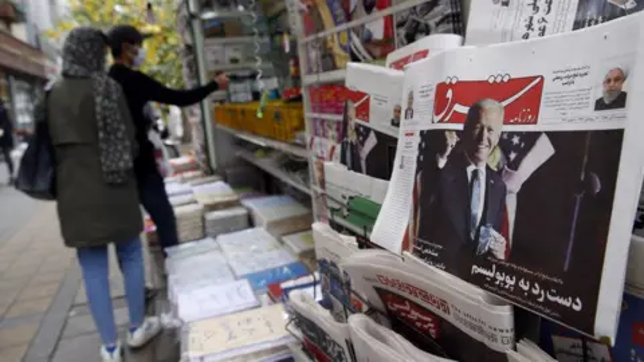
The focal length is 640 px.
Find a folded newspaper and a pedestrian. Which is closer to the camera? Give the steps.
Folded newspaper: at (370, 119), depth ≈ 179.1 cm
Pedestrian: at (137, 103), depth ≈ 333.8 cm
Compare the depths: 179.1 < 333.8
Answer: folded newspaper
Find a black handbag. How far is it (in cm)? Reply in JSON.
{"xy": [38, 161], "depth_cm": 266.4}
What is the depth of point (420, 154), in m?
1.583
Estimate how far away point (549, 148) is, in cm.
136.5
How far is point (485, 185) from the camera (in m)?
1.440
